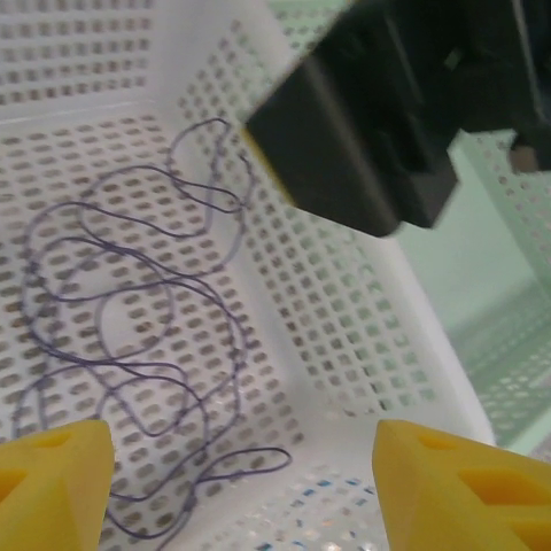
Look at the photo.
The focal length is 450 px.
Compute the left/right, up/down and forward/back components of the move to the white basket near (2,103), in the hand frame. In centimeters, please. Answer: Left by 14.8cm, up by 4.9cm and forward by 22.4cm.
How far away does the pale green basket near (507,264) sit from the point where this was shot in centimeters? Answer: 42.5cm.
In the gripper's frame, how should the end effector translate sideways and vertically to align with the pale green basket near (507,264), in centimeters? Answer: Right by 25.4cm and down by 10.2cm.
